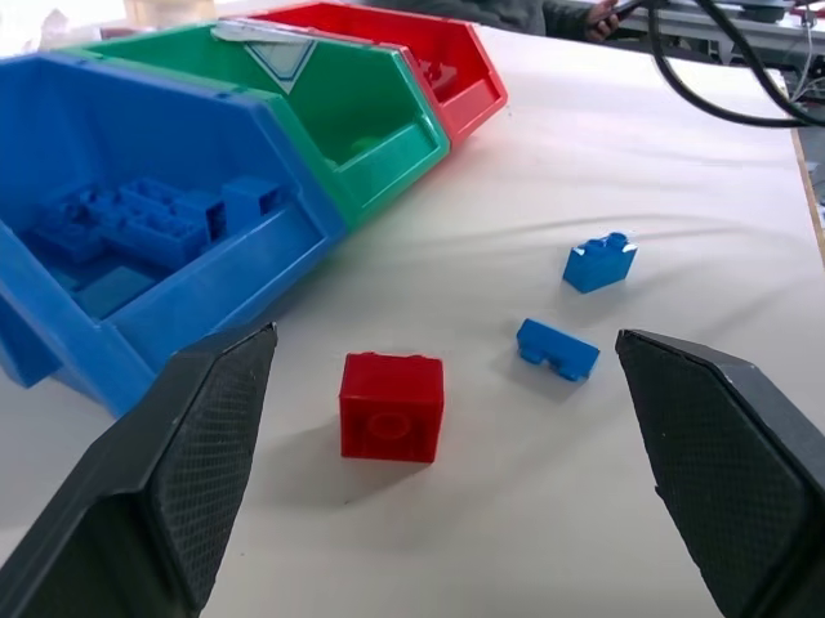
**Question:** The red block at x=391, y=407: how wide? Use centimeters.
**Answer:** 3.1

